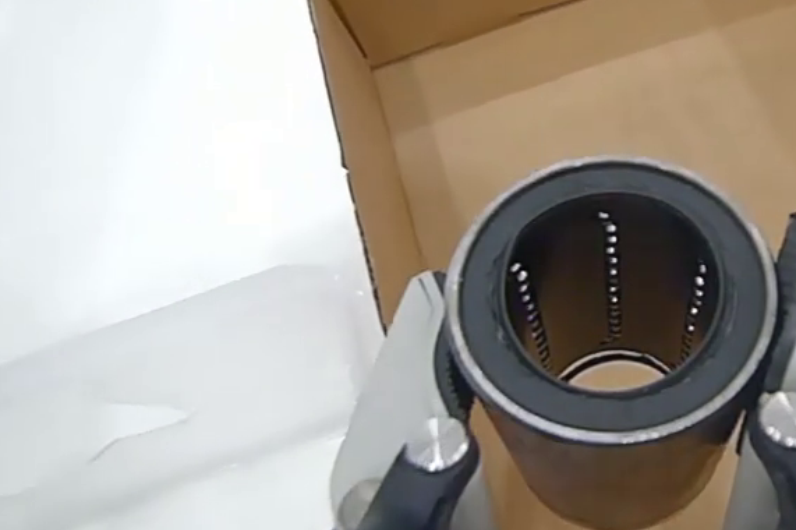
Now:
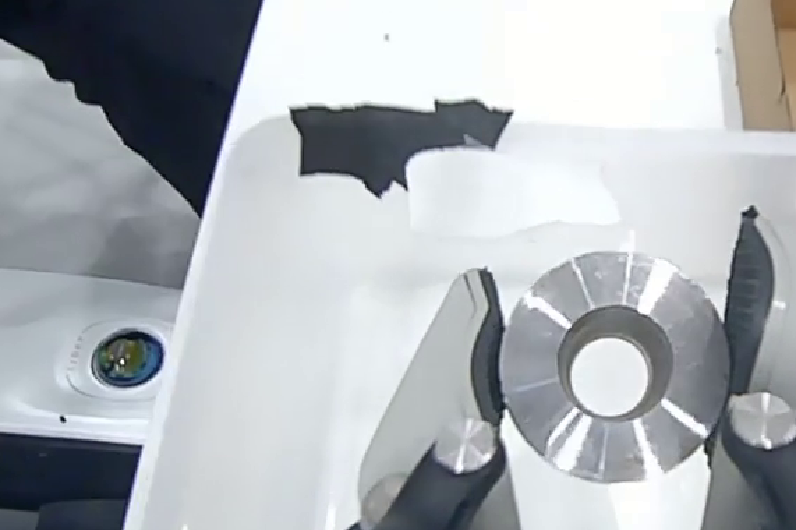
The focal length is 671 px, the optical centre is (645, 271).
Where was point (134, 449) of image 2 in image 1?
out of view
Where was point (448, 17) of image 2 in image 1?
[51, 186]
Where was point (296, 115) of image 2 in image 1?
out of view
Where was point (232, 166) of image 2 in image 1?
out of view
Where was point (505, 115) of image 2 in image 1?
out of view
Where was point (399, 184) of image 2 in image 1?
out of view
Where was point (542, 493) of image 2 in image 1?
out of view
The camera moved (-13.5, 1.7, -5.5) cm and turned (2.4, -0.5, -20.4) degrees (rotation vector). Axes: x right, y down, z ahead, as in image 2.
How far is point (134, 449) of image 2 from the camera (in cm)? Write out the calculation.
Same point in image 1: out of view, so can't triangulate
Depth by eye: about 46.3 cm
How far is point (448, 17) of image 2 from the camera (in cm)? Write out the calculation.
Same point in image 1: (51, 186)
Lens distortion: too large to triangulate
Depth by eye: about 35.5 cm
